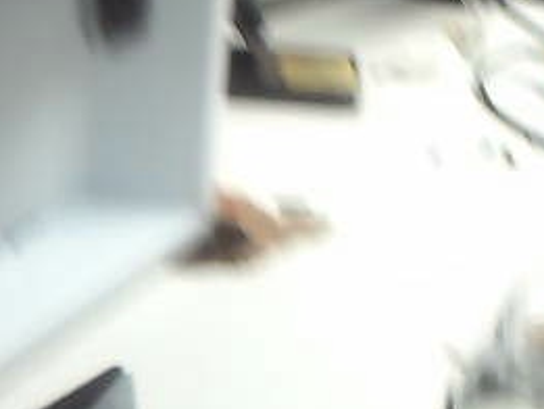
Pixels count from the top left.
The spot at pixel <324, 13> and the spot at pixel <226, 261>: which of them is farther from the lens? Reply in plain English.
The spot at pixel <324, 13>, I'd say.
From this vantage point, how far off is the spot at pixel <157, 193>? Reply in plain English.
I'd say 46.1 cm.
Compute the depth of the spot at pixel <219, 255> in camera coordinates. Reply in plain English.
It's 46.6 cm away.
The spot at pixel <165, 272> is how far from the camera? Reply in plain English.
Roughly 45.3 cm.
